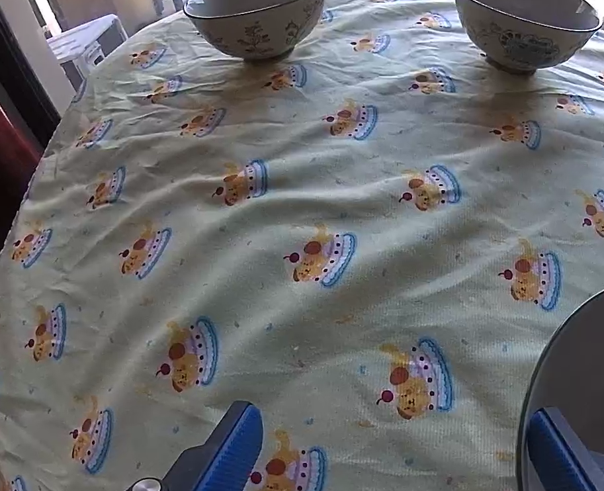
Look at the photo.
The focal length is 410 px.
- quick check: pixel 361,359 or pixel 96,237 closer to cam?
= pixel 361,359
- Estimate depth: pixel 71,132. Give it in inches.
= 13.3
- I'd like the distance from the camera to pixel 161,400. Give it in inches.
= 7.6
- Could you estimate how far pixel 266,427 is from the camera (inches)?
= 7.0
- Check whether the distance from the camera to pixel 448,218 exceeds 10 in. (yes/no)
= No.
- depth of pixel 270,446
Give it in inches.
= 6.8
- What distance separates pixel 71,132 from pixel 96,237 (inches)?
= 5.9
